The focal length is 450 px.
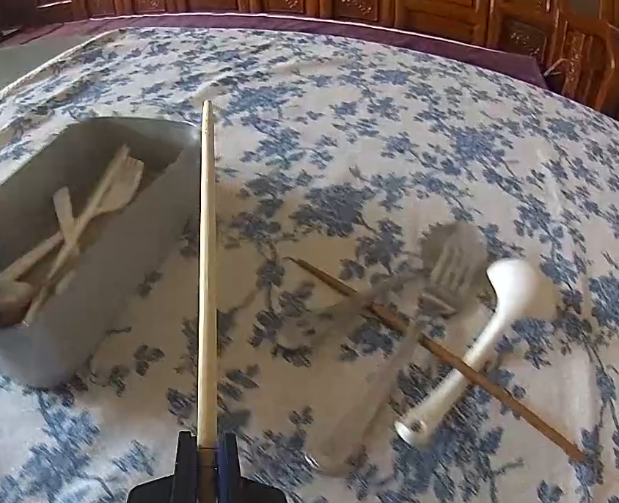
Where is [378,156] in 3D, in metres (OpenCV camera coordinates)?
(0.063, -0.084, 0.391)

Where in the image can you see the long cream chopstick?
(205, 275)

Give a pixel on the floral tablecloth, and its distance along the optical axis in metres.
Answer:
(574,208), 0.369 metres

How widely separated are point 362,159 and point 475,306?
169 millimetres

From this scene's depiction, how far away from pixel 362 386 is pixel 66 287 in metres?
0.157

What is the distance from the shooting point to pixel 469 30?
1.113 metres

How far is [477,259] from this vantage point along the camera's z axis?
11.08 inches

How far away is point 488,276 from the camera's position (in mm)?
275

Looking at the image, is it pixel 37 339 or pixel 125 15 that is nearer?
pixel 37 339

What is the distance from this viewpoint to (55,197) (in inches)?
12.22

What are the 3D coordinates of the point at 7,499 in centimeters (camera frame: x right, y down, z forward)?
(-14.3, 11.8, 15.7)

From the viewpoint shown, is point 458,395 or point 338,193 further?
point 338,193

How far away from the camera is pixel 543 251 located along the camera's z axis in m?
0.319

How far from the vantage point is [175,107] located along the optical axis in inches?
17.73

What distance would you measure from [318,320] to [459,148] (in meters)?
0.260

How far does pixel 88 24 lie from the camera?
4.286ft

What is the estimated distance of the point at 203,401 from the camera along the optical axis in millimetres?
120

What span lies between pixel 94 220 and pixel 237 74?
0.994ft

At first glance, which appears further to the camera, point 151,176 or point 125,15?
point 125,15
